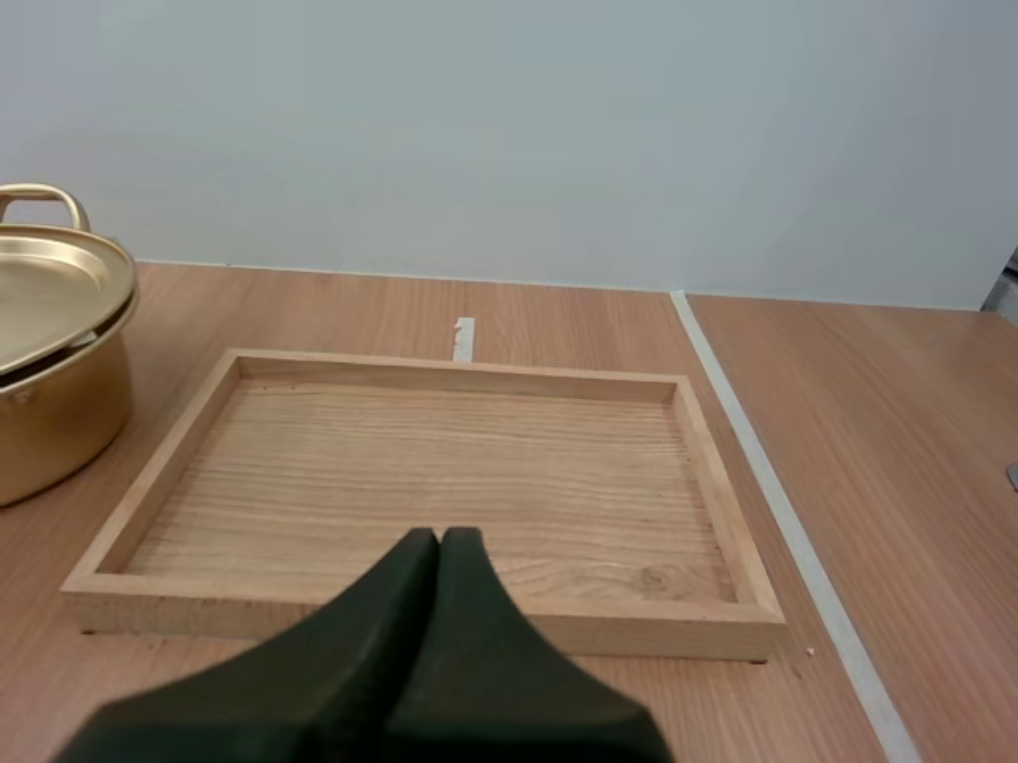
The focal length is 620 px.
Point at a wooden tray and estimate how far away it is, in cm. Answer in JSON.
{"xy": [303, 460], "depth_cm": 29.8}
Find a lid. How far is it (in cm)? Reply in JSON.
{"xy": [66, 277], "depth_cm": 30.5}
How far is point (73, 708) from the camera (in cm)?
20.6
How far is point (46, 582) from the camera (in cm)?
24.4
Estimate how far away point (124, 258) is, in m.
0.311
